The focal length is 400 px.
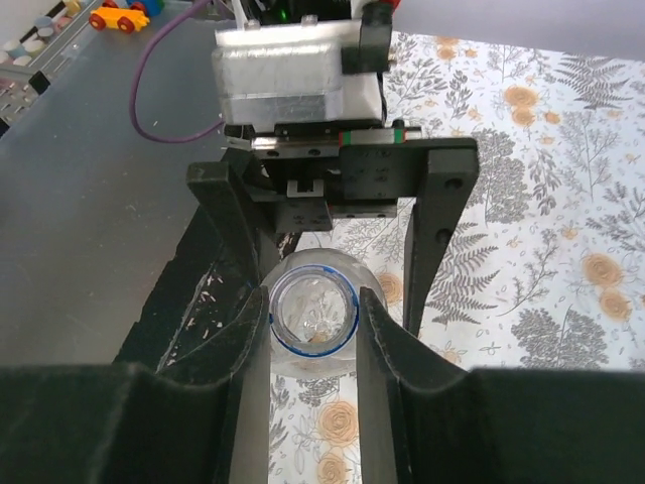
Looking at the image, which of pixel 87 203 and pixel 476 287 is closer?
pixel 476 287

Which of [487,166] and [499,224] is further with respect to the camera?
[487,166]

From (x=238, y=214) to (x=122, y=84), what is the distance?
0.61 meters

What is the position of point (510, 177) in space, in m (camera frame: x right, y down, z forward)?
(0.238, -0.087, 0.500)

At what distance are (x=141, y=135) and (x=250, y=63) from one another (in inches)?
21.53

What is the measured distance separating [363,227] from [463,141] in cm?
31.5

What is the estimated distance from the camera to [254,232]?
8.25 inches

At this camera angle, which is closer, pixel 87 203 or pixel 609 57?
pixel 87 203

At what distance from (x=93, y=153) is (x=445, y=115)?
1.711 ft

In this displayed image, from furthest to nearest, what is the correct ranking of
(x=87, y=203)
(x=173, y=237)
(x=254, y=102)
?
1. (x=87, y=203)
2. (x=173, y=237)
3. (x=254, y=102)

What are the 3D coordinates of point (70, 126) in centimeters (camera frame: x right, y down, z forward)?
(-40.2, -19.0, 62.2)

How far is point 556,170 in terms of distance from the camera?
499 mm

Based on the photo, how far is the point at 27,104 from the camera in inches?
25.92

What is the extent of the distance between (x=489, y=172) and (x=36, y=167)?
0.65m

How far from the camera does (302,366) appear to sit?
0.486 feet

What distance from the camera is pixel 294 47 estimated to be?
0.12 meters

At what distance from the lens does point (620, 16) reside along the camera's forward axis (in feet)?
1.95

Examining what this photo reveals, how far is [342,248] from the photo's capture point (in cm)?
46.9

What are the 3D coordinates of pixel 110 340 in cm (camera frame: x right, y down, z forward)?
(-23.7, 10.4, 43.8)

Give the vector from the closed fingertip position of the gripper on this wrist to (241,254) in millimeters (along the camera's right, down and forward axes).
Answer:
(-42, -15, 62)

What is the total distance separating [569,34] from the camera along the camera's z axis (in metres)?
0.63

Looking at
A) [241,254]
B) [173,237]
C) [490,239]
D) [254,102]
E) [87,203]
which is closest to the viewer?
[254,102]

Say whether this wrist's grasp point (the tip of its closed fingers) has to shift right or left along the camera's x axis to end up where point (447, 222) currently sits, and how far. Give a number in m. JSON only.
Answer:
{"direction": "right", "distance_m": 0.061}

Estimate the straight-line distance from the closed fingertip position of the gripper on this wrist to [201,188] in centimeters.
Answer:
7.7

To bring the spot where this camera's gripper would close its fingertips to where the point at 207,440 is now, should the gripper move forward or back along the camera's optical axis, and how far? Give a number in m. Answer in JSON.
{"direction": "back", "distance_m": 0.095}

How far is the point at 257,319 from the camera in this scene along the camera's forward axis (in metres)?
0.11

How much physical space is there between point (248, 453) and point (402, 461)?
0.03 metres
